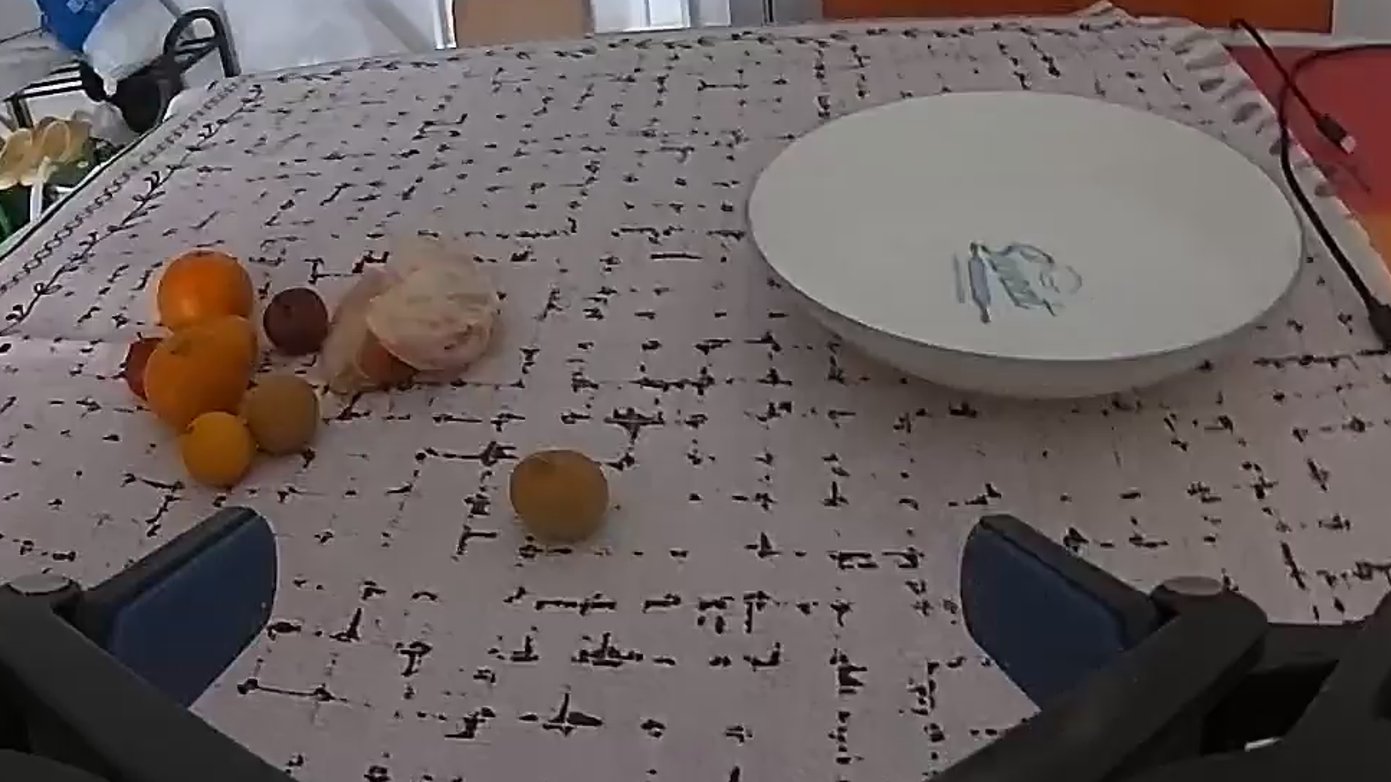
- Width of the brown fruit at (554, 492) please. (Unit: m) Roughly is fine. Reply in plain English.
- The true width of the brown fruit at (554, 492) is 0.03 meters.
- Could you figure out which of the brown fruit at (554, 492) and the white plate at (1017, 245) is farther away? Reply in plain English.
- Comparing the white plate at (1017, 245) and the brown fruit at (554, 492), the more distant object is the white plate.
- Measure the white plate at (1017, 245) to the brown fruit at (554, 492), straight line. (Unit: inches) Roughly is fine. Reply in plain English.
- The white plate at (1017, 245) and the brown fruit at (554, 492) are 9 inches apart.
